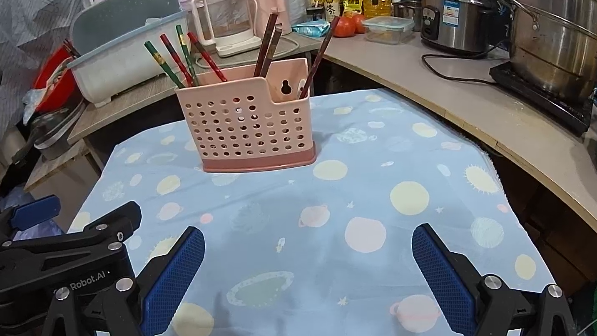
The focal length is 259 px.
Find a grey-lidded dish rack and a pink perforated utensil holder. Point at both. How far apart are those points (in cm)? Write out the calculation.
Grey-lidded dish rack: pixel (127, 43), depth ≈ 53.0 cm
Pink perforated utensil holder: pixel (248, 123), depth ≈ 34.5 cm
Difference across the image ≈ 49.5 cm
Depth difference = 53.0 − 34.5 = 18.5 cm
Straight-line distance = √(difference across the image² + depth difference²) = √(49.5² + 18.5²) = 52.8 cm
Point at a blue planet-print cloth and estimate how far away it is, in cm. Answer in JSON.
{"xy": [307, 211], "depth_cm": 32.0}
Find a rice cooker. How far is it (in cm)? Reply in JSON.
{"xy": [457, 11], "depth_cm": 56.2}
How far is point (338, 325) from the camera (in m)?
0.203
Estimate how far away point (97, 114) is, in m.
0.555
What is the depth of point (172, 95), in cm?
64.3
